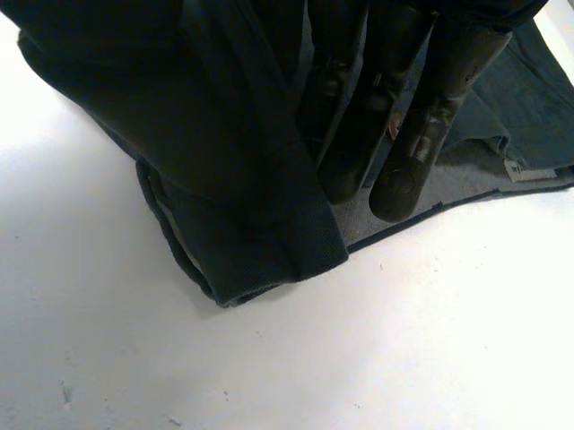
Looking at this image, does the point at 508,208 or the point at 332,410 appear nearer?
the point at 332,410

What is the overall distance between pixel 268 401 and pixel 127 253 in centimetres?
6.7

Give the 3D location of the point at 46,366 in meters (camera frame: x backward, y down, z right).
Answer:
(-0.096, 0.043, -0.065)

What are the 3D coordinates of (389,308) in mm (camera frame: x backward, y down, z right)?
(-154, 42, 46)

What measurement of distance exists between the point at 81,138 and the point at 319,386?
0.397 ft

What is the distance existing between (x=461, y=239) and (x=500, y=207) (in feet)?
0.177

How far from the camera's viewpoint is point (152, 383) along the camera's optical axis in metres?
0.105

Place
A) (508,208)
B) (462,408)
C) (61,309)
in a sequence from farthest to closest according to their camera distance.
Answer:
(508,208), (462,408), (61,309)

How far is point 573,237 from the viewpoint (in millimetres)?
259

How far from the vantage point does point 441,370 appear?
156mm

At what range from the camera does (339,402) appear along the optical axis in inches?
5.05

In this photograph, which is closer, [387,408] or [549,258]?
[387,408]

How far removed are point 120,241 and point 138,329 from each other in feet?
0.093

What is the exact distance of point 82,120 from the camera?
122 millimetres

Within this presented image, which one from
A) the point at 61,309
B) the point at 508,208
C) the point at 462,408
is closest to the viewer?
the point at 61,309

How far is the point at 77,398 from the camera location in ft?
0.317

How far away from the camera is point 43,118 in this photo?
11.7cm

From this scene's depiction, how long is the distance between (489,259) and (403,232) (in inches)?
2.57

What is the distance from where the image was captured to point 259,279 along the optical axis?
10.6 cm

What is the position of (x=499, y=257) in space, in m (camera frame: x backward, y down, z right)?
(-0.206, 0.027, 0.127)

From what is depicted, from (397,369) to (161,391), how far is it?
0.093m

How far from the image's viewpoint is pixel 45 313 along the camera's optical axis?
0.327 ft
